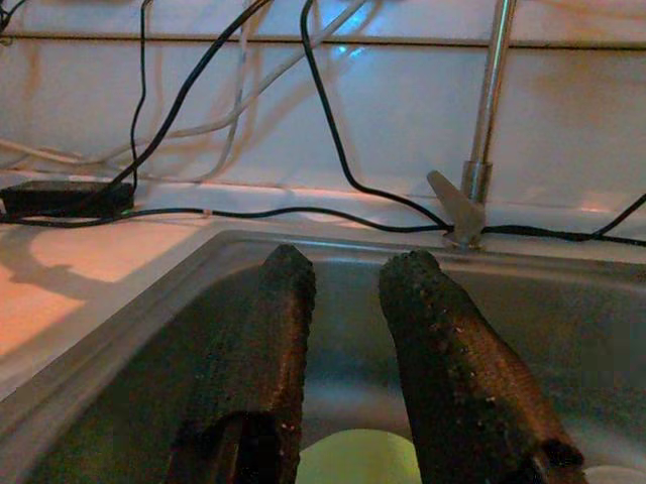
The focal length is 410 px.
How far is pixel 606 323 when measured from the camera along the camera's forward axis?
33.6cm

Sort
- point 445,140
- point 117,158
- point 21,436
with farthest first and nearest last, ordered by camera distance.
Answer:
point 117,158
point 445,140
point 21,436

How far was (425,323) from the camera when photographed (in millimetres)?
74

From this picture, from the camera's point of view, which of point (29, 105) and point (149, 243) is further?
point (29, 105)

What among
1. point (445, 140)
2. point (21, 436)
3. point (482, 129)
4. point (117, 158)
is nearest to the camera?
point (21, 436)

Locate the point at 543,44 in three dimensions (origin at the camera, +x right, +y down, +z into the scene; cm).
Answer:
(20.4, -17.5, 36.2)

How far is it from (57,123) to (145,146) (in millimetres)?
117

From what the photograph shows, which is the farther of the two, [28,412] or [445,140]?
[445,140]

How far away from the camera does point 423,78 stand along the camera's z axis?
388mm

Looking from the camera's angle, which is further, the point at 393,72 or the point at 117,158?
the point at 117,158

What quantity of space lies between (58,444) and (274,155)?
0.330 meters

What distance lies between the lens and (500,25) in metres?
0.319

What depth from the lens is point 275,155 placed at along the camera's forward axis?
443 mm

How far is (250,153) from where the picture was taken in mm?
446

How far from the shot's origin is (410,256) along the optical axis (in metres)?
0.098

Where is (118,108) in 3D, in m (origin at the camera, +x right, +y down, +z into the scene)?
(-0.225, -0.144, 0.448)

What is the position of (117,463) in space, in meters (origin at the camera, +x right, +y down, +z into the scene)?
(-0.105, 0.118, 0.209)

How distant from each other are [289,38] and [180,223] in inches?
8.70

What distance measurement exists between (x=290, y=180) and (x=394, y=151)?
118 millimetres

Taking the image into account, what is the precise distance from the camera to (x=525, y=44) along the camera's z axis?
0.365 metres

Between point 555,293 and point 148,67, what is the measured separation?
0.456 metres

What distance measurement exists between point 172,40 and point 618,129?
451 mm

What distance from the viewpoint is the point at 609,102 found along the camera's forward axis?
37.3cm
